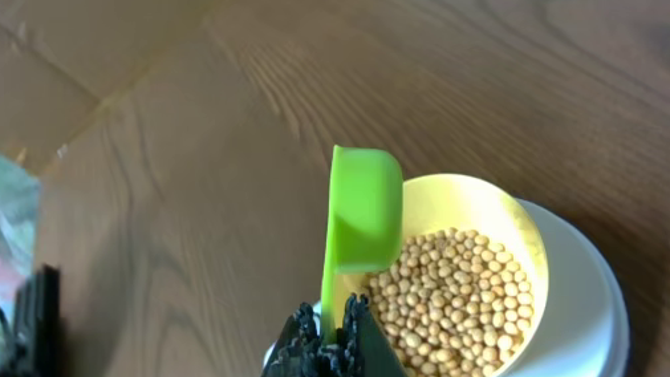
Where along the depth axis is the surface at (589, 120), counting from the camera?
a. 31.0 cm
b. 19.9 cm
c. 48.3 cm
a.
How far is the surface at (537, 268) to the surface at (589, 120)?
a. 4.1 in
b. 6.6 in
b.
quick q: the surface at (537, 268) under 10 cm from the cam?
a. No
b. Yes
a.
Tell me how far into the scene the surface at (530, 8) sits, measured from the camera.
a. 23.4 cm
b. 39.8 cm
b.
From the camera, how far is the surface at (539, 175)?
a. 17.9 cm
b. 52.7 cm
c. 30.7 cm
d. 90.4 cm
c.
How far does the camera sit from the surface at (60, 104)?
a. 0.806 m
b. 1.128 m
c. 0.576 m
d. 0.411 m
a.
